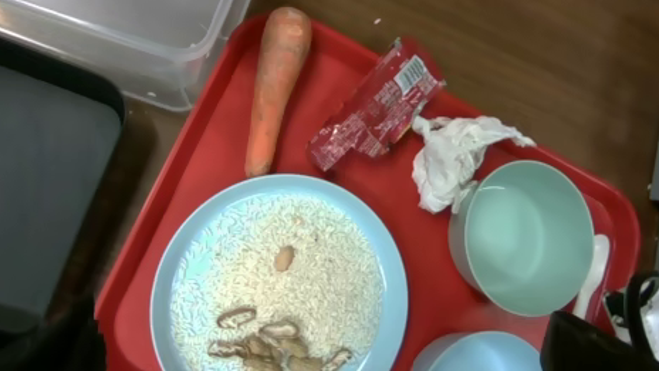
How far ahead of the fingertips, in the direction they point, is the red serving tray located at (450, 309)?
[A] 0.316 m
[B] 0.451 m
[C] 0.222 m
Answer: C
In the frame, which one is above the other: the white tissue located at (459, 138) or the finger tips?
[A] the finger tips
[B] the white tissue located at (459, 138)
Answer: B
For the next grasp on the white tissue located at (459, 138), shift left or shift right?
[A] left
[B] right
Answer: B
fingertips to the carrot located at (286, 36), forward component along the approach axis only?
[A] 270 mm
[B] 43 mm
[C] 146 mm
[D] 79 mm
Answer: A
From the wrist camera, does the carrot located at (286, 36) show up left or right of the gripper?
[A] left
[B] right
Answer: A
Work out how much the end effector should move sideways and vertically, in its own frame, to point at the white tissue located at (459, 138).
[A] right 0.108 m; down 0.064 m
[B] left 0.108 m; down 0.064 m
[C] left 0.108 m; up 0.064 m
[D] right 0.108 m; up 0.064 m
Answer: A
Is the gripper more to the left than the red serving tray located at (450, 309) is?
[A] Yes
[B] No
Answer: A
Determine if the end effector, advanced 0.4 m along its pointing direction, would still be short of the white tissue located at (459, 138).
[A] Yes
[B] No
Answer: B
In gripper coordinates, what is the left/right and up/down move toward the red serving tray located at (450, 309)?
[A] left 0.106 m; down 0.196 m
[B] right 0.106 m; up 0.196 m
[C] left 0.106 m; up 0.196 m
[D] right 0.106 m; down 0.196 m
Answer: D
